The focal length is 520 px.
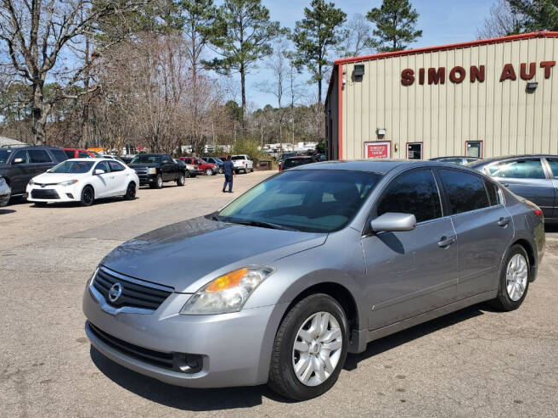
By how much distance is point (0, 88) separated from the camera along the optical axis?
98.1 ft

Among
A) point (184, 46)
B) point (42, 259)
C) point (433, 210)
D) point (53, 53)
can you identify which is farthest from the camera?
point (184, 46)

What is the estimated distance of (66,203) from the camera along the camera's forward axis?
1641 cm

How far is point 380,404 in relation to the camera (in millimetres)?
3411

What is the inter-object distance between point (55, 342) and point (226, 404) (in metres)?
1.88

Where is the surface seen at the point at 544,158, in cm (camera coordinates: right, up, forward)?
(532, 102, 1059)

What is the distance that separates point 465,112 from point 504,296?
17936 mm

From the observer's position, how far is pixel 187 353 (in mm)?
3040

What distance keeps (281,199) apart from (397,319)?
1.42m

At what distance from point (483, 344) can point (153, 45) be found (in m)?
37.5

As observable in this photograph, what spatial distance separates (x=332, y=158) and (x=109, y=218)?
20.6 m

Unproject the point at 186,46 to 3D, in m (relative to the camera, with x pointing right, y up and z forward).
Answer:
(-7.92, 13.94, 43.86)

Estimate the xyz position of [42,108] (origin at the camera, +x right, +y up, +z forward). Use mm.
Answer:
(-14529, 6167, 31325)

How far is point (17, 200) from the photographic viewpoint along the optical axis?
17.2 m

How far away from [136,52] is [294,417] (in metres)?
32.4

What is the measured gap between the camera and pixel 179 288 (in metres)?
3.17

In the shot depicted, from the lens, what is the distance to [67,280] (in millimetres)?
6498

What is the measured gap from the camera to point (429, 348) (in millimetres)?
4400

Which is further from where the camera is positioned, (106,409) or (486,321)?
(486,321)

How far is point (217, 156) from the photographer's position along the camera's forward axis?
55.9 meters

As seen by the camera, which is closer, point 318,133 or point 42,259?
point 42,259

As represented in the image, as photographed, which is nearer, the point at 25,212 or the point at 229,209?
the point at 229,209

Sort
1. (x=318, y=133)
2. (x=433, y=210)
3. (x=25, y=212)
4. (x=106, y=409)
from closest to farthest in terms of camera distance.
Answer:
1. (x=106, y=409)
2. (x=433, y=210)
3. (x=25, y=212)
4. (x=318, y=133)
